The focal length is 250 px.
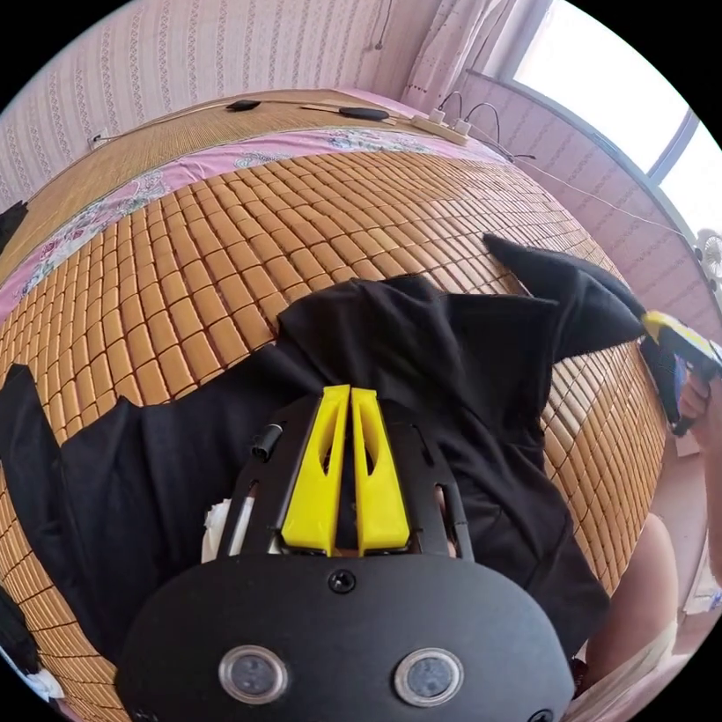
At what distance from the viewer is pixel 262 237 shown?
0.858ft

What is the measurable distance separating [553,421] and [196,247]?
0.463 metres

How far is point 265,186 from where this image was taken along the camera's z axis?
31.8 cm

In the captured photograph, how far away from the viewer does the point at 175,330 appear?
0.197 meters

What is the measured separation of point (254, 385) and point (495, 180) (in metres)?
0.800

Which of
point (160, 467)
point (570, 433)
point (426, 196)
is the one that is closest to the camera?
point (160, 467)

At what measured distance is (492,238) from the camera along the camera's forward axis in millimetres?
353

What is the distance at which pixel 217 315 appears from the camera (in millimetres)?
211

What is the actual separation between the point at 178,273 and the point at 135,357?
10.3cm

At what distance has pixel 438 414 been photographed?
211 mm

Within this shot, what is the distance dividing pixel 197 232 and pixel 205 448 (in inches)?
10.31

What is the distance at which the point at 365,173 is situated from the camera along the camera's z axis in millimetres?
383

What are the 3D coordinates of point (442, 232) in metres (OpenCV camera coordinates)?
(0.121, -0.193, 0.337)

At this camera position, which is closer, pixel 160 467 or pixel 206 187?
pixel 160 467

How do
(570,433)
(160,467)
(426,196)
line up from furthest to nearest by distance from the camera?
(426,196) → (570,433) → (160,467)

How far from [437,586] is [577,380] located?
1.215 feet

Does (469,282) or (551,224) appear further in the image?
(551,224)

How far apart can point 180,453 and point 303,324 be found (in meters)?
0.147

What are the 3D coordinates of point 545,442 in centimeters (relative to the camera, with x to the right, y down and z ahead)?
(20.0, 8.3, 21.5)

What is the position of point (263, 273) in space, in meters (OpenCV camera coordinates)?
(-0.100, -0.093, 0.240)

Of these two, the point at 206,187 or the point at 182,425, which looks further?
the point at 206,187

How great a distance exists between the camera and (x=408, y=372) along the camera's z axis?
210 millimetres

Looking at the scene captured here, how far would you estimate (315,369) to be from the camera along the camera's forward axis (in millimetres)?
202
